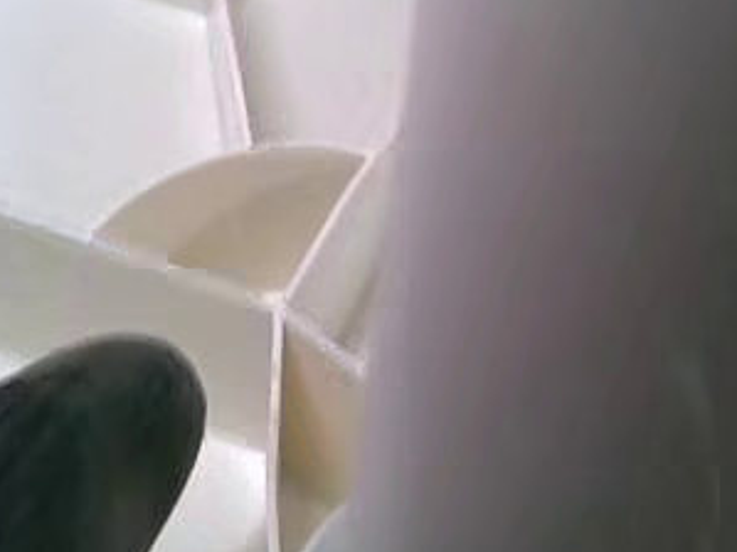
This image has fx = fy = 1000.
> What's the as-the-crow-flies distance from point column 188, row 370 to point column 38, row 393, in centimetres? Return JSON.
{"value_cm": 1.7}
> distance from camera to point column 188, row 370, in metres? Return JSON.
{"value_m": 0.090}
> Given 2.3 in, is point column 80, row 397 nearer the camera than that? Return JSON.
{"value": false}
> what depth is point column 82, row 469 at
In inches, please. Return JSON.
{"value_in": 2.8}
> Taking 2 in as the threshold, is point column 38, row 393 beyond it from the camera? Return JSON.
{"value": true}
